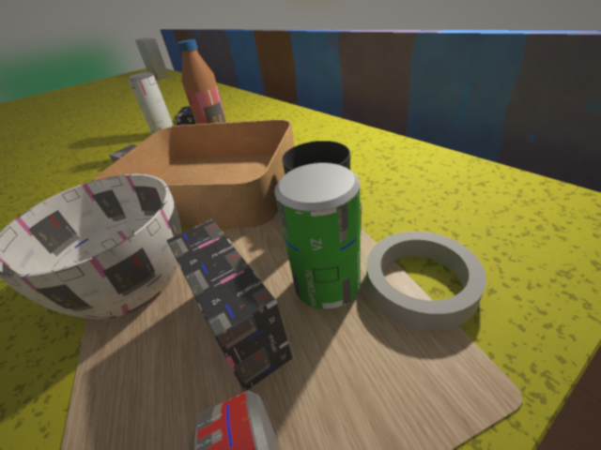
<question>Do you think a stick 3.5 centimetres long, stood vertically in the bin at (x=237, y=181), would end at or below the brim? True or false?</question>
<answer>true</answer>
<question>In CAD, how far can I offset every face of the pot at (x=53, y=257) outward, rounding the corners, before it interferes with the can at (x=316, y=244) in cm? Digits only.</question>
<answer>11.8</answer>
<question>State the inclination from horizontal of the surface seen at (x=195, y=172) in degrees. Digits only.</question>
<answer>0</answer>
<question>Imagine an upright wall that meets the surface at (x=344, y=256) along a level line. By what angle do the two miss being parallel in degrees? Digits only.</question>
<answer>0</answer>
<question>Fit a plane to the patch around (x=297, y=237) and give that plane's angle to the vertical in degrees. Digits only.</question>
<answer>0</answer>
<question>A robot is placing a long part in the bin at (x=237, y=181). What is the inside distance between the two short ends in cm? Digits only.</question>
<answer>24.7</answer>
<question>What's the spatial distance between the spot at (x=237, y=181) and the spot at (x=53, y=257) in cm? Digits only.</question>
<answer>25.8</answer>
